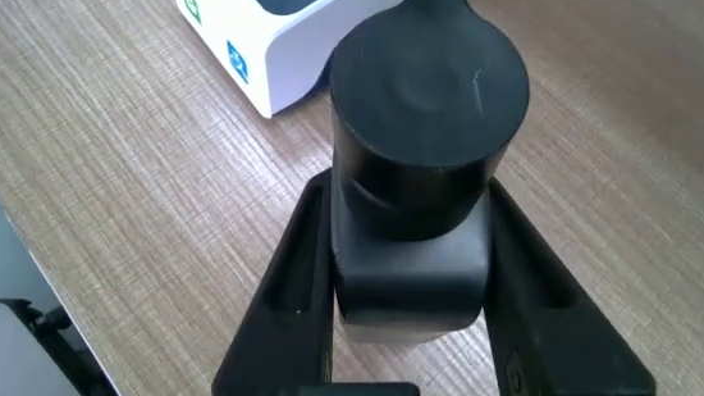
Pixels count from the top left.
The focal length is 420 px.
distance from the scanner at (269, 27) to point (577, 374) is roughly 0.163 meters
Point (567, 365) lies at a distance from point (302, 3) of about 0.167 meters.
Of point (567, 365) and the scanner at (269, 27), the more remote from the camera is the scanner at (269, 27).
Between point (302, 3) and point (168, 5), the more distant from the lens is point (168, 5).
